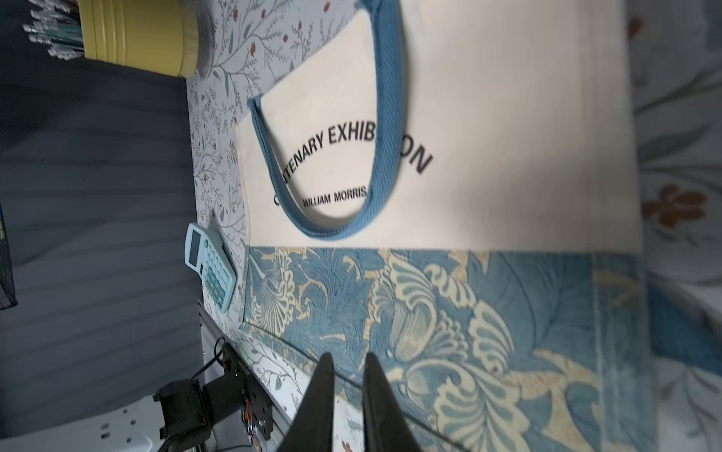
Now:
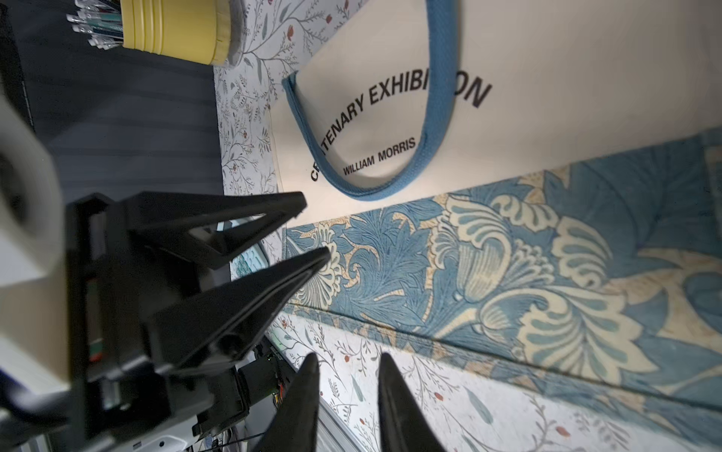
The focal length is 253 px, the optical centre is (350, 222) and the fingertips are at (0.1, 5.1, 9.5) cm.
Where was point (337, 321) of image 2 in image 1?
[287, 352]
